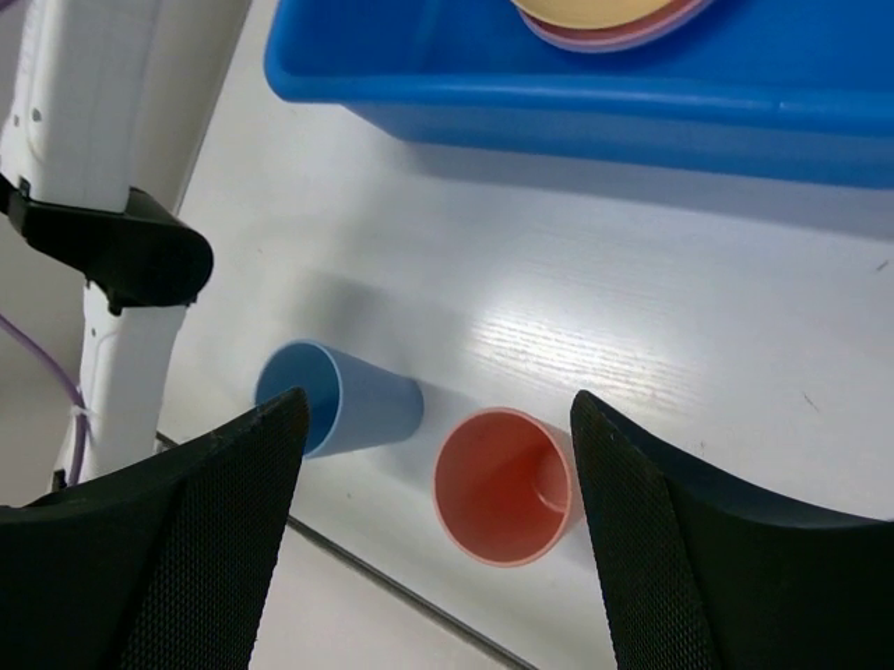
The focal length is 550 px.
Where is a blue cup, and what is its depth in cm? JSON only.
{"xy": [365, 405], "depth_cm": 39.8}
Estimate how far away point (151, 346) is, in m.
0.422
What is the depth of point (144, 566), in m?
0.073
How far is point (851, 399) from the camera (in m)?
0.340
